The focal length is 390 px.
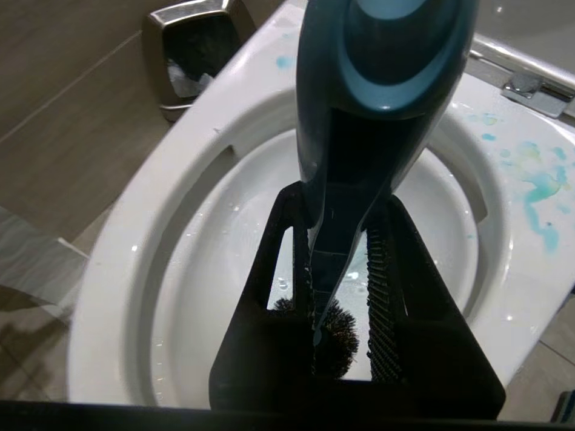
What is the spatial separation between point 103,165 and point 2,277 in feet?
0.841

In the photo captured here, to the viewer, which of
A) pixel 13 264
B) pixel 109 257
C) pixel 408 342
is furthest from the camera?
pixel 13 264

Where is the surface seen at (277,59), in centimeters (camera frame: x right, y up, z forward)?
(-1.1, 16.7, 41.6)

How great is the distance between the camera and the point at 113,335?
0.295 metres

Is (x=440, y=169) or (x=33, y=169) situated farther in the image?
(x=33, y=169)

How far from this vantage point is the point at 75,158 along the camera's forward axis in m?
0.699

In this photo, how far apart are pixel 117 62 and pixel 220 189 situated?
0.386 metres

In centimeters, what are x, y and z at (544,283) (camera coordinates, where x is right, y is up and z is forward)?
(20.9, -5.5, 30.7)

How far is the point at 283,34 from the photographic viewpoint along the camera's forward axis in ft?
1.408

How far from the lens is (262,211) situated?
0.480 meters

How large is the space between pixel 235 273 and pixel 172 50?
0.412m

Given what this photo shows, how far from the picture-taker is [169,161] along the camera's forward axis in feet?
1.213

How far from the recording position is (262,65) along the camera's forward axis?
415mm

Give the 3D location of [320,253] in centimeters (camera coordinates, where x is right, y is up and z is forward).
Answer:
(1.0, -1.2, 11.8)

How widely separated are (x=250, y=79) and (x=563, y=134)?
0.312 meters

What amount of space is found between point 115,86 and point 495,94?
1.973 ft

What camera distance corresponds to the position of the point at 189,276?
0.403m

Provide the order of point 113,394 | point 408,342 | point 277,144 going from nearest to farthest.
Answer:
point 408,342, point 113,394, point 277,144

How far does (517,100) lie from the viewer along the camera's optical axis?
14.72 inches

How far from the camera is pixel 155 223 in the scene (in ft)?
1.162

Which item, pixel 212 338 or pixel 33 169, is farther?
pixel 33 169

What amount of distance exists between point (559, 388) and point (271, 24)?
71.5 centimetres

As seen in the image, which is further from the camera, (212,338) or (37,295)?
(37,295)
